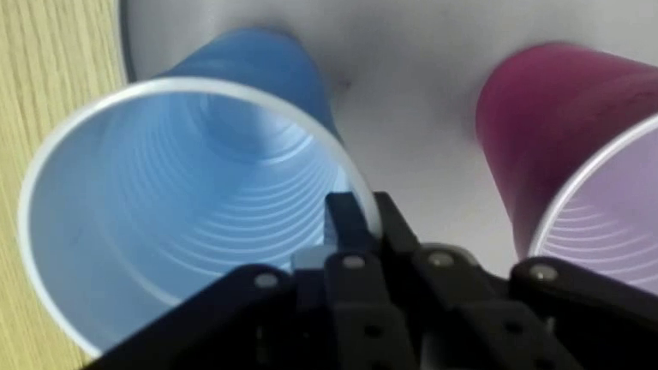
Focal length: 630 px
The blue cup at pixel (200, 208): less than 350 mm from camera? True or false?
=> True.
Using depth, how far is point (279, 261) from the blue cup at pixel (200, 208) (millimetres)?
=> 41 mm.
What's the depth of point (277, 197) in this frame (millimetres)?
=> 245 mm.
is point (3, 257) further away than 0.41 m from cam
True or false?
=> False.
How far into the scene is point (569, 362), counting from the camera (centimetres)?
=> 9.6 cm.
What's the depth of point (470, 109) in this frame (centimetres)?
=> 27.7 cm.
